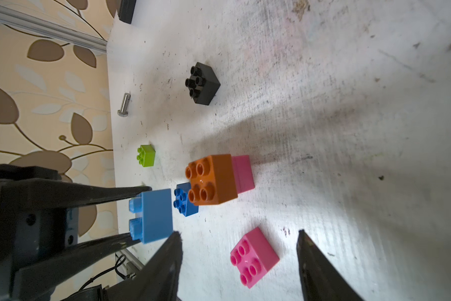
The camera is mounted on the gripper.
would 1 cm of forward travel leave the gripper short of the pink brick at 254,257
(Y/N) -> Y
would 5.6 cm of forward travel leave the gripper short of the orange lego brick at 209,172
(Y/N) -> N
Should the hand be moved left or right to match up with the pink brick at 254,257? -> right
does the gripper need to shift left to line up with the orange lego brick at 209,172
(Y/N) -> Y
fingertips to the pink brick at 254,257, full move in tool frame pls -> right 1.2 cm; down 5.2 cm; forward 2.5 cm
